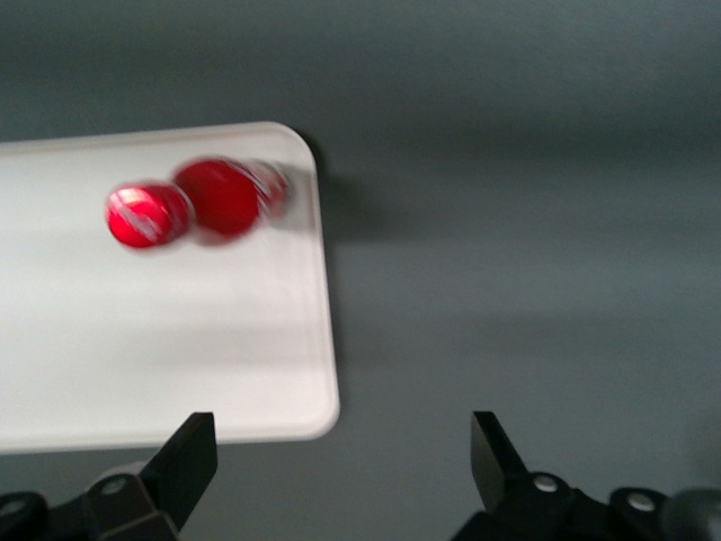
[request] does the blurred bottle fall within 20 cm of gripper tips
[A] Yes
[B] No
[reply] A
